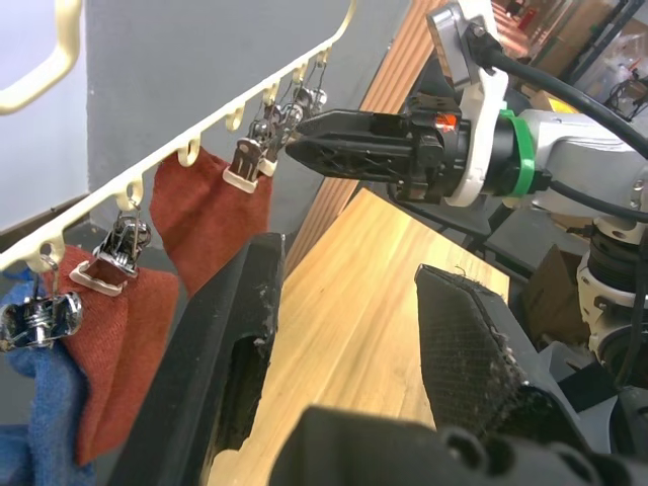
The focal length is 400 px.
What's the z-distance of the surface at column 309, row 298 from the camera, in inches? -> about 19.6 inches
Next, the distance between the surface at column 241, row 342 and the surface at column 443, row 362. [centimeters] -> about 4.4 centimeters
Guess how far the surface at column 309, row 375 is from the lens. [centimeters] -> about 42.1 centimeters
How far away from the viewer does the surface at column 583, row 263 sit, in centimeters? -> about 30.9 centimeters
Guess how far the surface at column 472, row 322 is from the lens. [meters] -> about 0.075 meters
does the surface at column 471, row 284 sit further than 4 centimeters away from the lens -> yes
